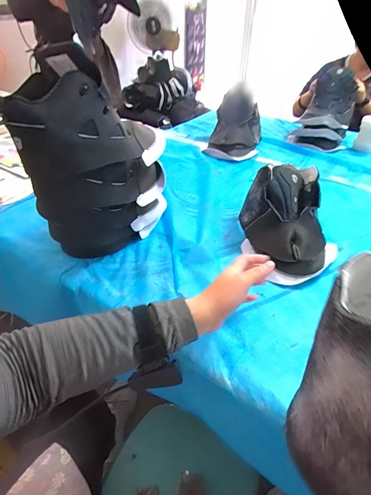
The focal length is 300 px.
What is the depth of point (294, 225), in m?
0.562
